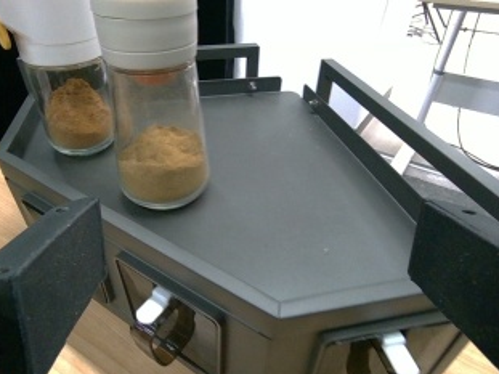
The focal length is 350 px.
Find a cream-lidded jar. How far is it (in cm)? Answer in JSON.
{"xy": [146, 28], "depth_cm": 16.8}
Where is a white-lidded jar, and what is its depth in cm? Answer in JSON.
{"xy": [50, 24], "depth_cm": 21.9}
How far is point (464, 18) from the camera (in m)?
1.52
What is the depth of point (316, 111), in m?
0.33
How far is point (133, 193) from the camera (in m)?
0.22
